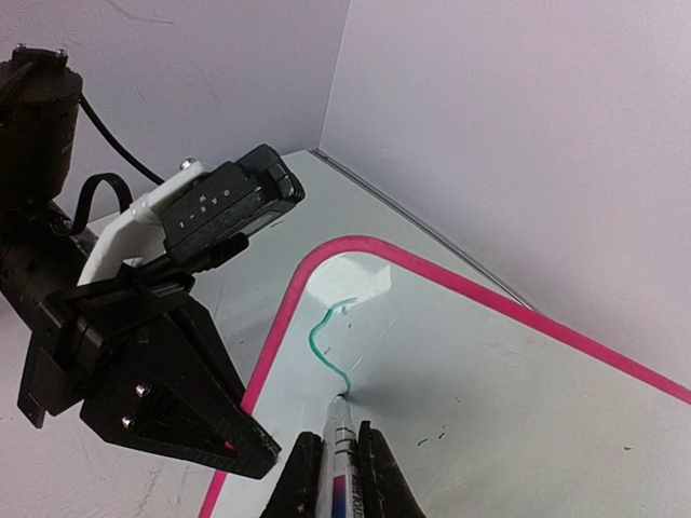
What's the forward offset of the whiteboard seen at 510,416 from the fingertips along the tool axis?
2.5 cm
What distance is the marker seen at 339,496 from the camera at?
6.2 cm
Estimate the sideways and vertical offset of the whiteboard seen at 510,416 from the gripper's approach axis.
6.5 cm to the right; 2.3 cm down
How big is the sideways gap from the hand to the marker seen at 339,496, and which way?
0.2 cm to the left
